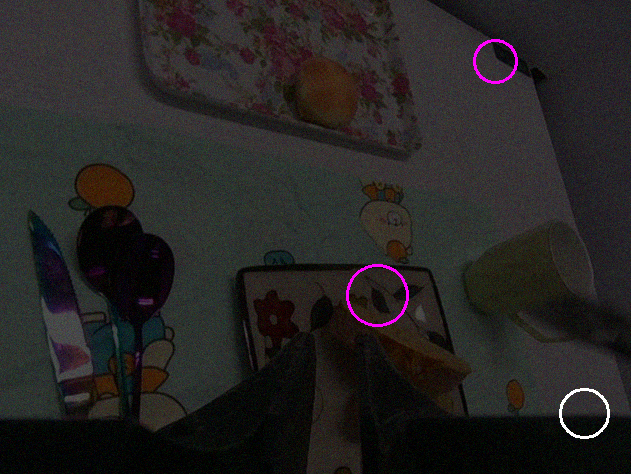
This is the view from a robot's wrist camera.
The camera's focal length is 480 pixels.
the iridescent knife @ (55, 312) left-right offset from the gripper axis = left: 6.5 inches
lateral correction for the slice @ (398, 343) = right: 1.5 inches
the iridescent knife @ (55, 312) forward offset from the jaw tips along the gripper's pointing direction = 3.2 inches
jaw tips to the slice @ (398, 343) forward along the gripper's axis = 4.2 inches
